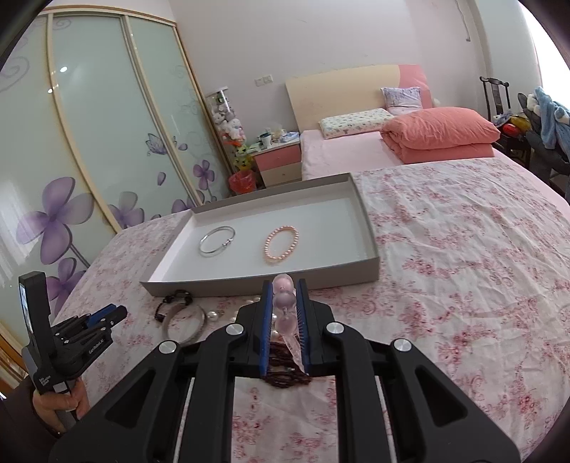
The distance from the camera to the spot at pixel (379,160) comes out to 1.15 m.
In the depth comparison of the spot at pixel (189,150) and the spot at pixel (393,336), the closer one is the spot at pixel (393,336).
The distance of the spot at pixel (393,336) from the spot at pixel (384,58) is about 2.46 m.
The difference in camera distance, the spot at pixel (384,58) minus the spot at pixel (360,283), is 1.31 m.
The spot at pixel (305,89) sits 1.80 m from the camera.
